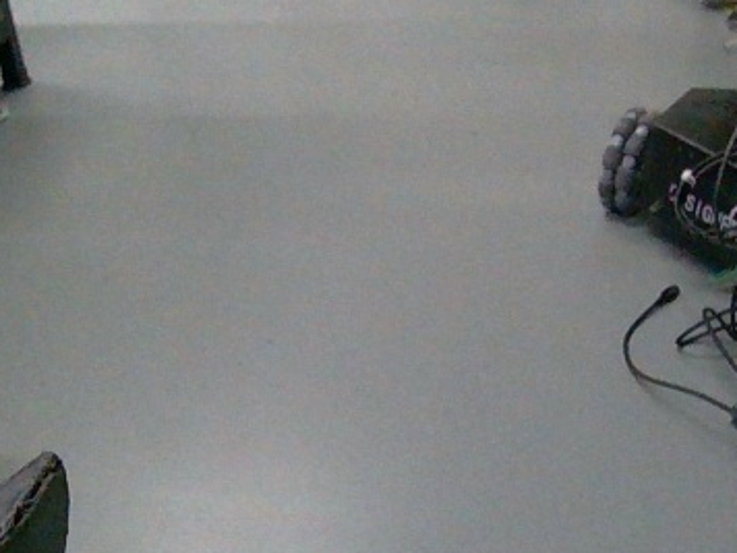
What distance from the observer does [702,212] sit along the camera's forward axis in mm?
1042

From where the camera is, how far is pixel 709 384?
0.918m

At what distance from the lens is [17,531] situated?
0.082m

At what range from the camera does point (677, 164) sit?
108.6cm

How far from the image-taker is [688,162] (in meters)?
1.066

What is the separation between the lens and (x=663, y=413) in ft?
2.877
